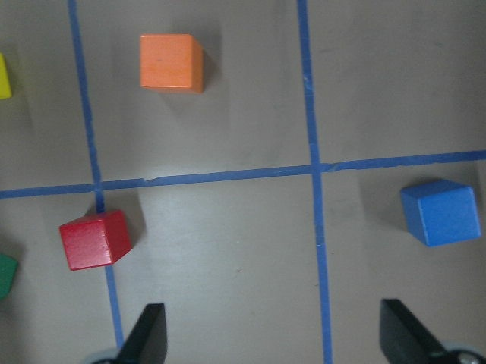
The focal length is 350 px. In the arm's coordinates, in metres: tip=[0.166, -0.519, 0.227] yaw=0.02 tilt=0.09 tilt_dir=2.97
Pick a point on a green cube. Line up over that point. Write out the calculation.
Green cube: at (9, 265)
Going straight down, the gripper lands at: (275, 219)
Gap right in the image ≈ -0.315 m
Gap up in the image ≈ -0.056 m
Image right, in the arm's axes = (cos(yaw), sin(yaw)) = (cos(0.02), sin(0.02)) = (1.000, 0.020)
Image up, in the arm's axes = (-sin(yaw), cos(yaw)) = (-0.020, 1.000)
Move = gap right * image right + gap up * image up = -0.315 * (1.000, 0.020) + (-0.056) * (-0.020, 1.000) = (-0.314, -0.062) m
New position = tip + move = (0.166, -0.519) + (-0.314, -0.062) = (-0.148, -0.581) m
Length of the move = sqrt((-0.314)^2 + (-0.062)^2) = 0.320 m
Lined up to begin with (within 0.02 m)? 0.320 >= 0.02, so no
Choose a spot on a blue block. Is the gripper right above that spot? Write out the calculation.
Blue block: at (439, 208)
Going straight down, the gripper lands at: (275, 219)
Gap right in the image ≈ 0.150 m
Gap up in the image ≈ 0.020 m
Image right, in the arm's axes = (cos(yaw), sin(yaw)) = (cos(0.02), sin(0.02)) = (1.000, 0.020)
Image up, in the arm's axes = (-sin(yaw), cos(yaw)) = (-0.020, 1.000)
Move = gap right * image right + gap up * image up = 0.150 * (1.000, 0.020) + 0.020 * (-0.020, 1.000) = (0.150, 0.023) m
New position = tip + move = (0.166, -0.519) + (0.150, 0.023) = (0.316, -0.496) m
Length of the move = sqrt(0.150^2 + 0.023^2) = 0.152 m
Lined up (within 0.02 m)? 0.152 >= 0.02, so no
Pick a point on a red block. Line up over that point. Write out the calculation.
Red block: at (95, 239)
Going straight down, the gripper lands at: (275, 219)
Gap right in the image ≈ -0.183 m
Gap up in the image ≈ -0.012 m
Image right, in the arm's axes = (cos(yaw), sin(yaw)) = (cos(0.02), sin(0.02)) = (1.000, 0.020)
Image up, in the arm's axes = (-sin(yaw), cos(yaw)) = (-0.020, 1.000)
Move = gap right * image right + gap up * image up = -0.183 * (1.000, 0.020) + (-0.012) * (-0.020, 1.000) = (-0.183, -0.016) m
New position = tip + move = (0.166, -0.519) + (-0.183, -0.016) = (-0.017, -0.535) m
Length of the move = sqrt((-0.183)^2 + (-0.016)^2) = 0.184 m
Lined up to begin with (within 0.02 m)? 0.184 >= 0.02, so no
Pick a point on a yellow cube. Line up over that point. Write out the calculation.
Yellow cube: at (5, 92)
Going straight down, the gripper lands at: (275, 219)
Gap right in the image ≈ -0.296 m
Gap up in the image ≈ 0.144 m
Image right, in the arm's axes = (cos(yaw), sin(yaw)) = (cos(0.02), sin(0.02)) = (1.000, 0.020)
Image up, in the arm's axes = (-sin(yaw), cos(yaw)) = (-0.020, 1.000)
Move = gap right * image right + gap up * image up = -0.296 * (1.000, 0.020) + 0.144 * (-0.020, 1.000) = (-0.299, 0.138) m
New position = tip + move = (0.166, -0.519) + (-0.299, 0.138) = (-0.133, -0.381) m
Length of the move = sqrt((-0.299)^2 + 0.138^2) = 0.329 m
Lined up to begin with (within 0.02 m)? 0.329 >= 0.02, so no
